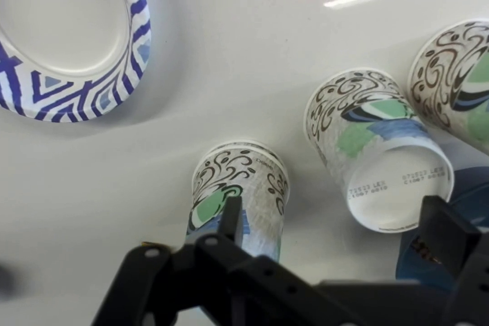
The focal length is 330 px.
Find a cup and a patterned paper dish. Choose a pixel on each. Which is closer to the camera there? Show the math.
Cup: at (388, 165), depth ≈ 17.7 cm
Patterned paper dish: at (64, 49), depth ≈ 25.3 cm
Comparison: 17.7 < 25.3
Closer: cup
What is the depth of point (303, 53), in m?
0.259
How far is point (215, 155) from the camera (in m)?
0.283
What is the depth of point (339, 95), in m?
0.239
